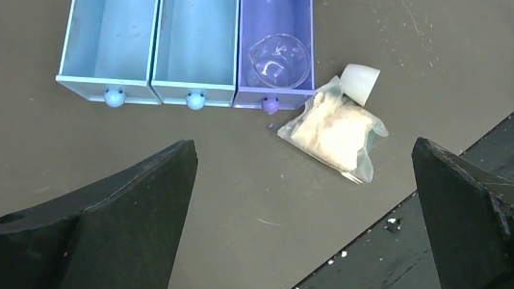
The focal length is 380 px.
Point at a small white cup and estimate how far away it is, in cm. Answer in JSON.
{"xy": [358, 78], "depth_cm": 42.3}
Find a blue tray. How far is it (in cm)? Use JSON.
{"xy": [106, 64], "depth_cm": 39.4}
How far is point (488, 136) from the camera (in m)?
0.485
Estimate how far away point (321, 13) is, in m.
0.472
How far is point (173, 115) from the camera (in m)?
0.402
